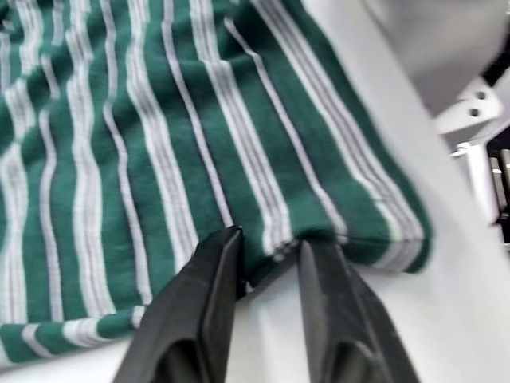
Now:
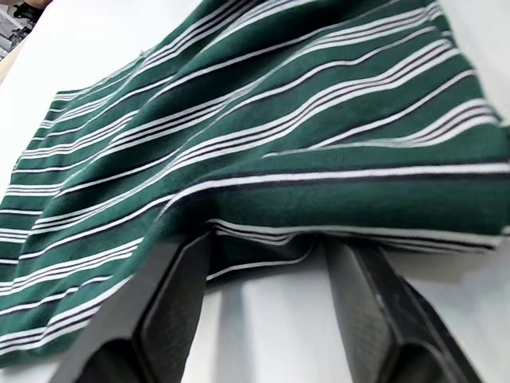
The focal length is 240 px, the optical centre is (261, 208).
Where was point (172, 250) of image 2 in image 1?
on the gripper
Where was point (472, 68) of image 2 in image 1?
moved
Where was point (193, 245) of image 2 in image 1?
on the gripper
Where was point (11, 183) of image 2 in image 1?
out of view
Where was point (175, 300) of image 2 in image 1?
on the gripper
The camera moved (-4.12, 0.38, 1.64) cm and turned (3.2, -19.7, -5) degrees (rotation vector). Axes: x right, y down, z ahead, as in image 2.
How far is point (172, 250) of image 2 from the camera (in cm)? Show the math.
Same point in image 1: it moves with the camera, so can't triangulate
Estimated depth ≈ 7.0 cm
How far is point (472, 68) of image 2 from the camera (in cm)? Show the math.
Same point in image 1: it moved, so can't triangulate
Estimated depth ≈ 8.7 cm
